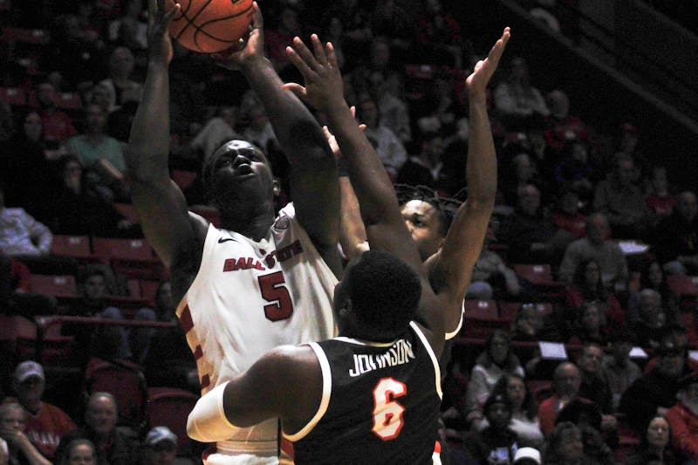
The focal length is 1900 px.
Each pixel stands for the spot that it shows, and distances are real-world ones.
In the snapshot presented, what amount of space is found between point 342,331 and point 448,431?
8117 mm

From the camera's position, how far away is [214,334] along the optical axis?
5.88 metres

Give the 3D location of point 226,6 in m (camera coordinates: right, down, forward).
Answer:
(-0.40, -0.74, 6.18)

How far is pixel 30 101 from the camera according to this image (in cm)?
1799

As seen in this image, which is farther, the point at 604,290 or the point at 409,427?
the point at 604,290

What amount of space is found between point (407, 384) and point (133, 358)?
28.3 feet

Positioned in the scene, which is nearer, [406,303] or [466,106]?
[406,303]

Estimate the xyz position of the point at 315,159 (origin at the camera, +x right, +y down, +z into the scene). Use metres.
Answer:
(-0.11, -0.23, 6.00)

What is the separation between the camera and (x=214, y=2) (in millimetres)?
6120

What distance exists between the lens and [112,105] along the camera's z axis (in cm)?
1778

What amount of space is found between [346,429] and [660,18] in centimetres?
2119

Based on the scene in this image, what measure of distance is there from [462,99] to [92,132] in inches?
265

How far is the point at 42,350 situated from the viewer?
42.0 feet

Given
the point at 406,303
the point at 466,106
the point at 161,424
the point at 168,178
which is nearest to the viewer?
the point at 406,303

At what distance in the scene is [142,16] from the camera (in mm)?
20485

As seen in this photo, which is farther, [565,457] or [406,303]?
[565,457]

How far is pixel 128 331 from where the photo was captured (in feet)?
45.2

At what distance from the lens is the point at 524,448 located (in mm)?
12630

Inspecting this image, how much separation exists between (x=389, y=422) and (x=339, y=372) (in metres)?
0.23

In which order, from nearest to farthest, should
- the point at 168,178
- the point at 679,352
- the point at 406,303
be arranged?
the point at 406,303 → the point at 168,178 → the point at 679,352

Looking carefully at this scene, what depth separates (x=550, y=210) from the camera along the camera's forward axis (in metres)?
20.0

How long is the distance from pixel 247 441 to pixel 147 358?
7.75 meters

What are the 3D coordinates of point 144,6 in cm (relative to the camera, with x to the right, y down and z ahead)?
(-223, -246, 2066)
